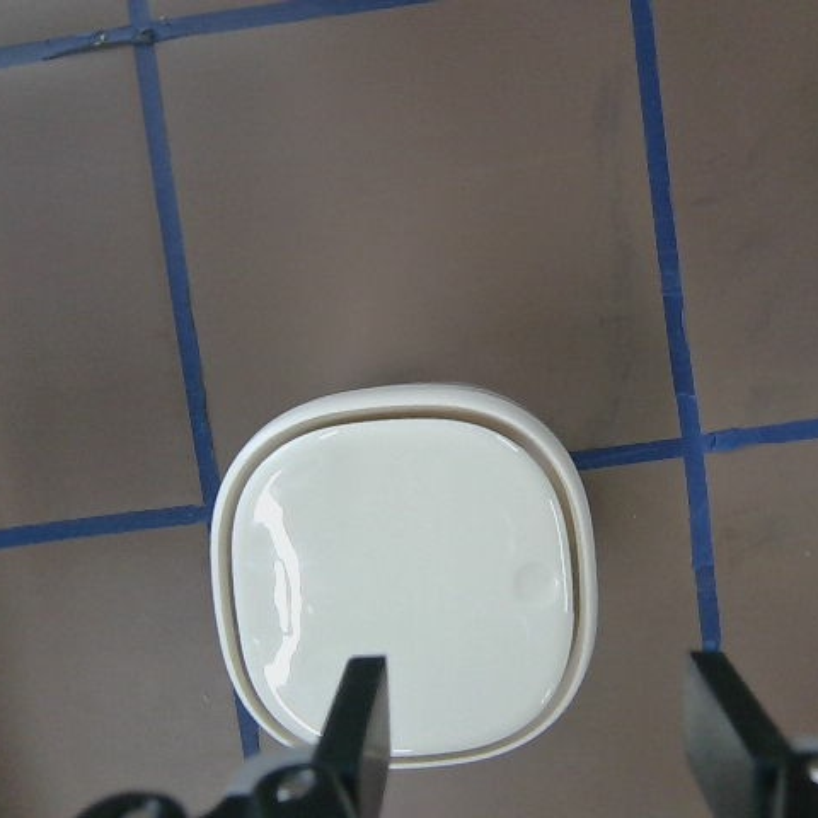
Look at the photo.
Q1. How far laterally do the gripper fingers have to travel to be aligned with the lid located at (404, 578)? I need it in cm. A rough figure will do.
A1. Maybe 4 centimeters left.

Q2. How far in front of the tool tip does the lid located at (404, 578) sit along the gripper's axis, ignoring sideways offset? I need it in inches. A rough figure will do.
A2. Approximately 4 inches.

